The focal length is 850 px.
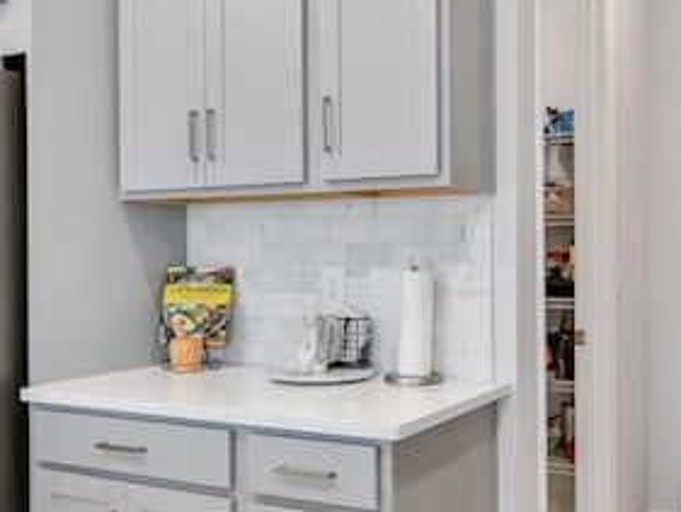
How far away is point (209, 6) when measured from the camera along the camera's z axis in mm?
2446

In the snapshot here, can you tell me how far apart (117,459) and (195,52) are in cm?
114

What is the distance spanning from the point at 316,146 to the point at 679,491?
262 cm

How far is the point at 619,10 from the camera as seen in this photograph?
335cm

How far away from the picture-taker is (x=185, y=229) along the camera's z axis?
2.90 m

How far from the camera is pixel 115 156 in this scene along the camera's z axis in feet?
8.73

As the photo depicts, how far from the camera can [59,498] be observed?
2273mm

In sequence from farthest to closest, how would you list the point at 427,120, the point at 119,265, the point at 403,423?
the point at 119,265 > the point at 427,120 > the point at 403,423

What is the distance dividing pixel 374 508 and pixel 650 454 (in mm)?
2522

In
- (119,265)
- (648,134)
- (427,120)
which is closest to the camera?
(427,120)

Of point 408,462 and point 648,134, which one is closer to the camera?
point 408,462

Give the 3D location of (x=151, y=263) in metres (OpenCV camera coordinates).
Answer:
(-0.60, 0.02, 2.77)

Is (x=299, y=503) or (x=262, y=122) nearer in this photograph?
(x=299, y=503)

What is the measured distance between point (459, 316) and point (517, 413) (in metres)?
0.31

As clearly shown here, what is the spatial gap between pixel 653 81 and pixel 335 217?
206 cm

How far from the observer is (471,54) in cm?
219

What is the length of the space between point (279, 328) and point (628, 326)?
159 centimetres

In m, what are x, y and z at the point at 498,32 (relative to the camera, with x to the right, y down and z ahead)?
(0.43, -0.60, 2.30)

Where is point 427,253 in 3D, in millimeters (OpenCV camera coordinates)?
(251, -6, 2409)

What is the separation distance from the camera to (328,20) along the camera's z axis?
2.24m

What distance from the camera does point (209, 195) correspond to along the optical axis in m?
2.48

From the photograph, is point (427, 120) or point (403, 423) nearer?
point (403, 423)

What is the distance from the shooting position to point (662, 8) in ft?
12.6
